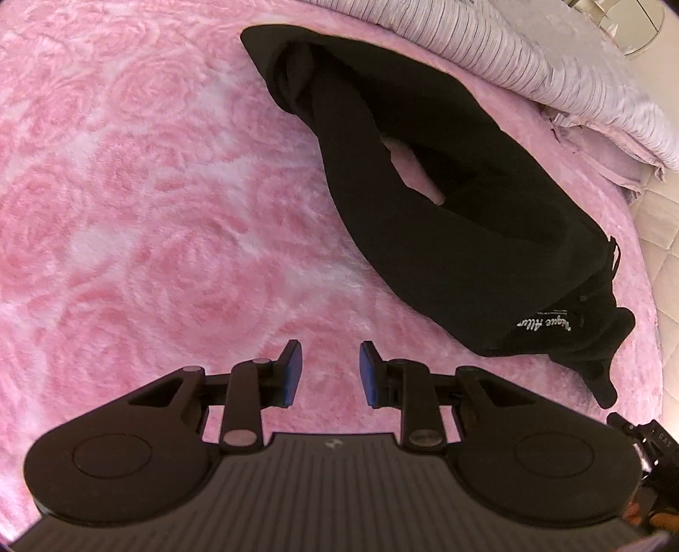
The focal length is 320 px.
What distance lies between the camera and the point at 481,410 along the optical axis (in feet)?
0.225

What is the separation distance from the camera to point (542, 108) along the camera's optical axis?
557 millimetres

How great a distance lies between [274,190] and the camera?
27.4cm

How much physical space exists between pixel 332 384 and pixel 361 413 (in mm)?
32

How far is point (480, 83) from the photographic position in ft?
1.621

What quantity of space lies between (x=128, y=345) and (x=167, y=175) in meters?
0.147

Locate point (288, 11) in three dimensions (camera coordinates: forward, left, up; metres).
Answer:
(0.384, 0.071, 0.430)

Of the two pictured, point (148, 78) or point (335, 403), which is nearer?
point (335, 403)

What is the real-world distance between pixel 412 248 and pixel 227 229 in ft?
0.480

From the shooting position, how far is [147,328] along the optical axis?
198 millimetres

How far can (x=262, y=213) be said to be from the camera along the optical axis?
262 millimetres

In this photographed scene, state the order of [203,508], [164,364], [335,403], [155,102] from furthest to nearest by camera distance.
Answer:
[155,102], [335,403], [164,364], [203,508]

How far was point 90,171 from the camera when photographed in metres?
0.217

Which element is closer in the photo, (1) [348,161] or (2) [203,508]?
(2) [203,508]

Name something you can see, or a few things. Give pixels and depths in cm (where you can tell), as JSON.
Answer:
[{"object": "trousers", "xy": [467, 204]}, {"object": "blanket", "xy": [127, 212], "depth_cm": 21.9}]

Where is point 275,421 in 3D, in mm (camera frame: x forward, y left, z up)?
(204, 40, -99)

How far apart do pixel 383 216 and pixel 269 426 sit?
174 millimetres

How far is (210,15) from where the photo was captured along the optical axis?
1.088ft
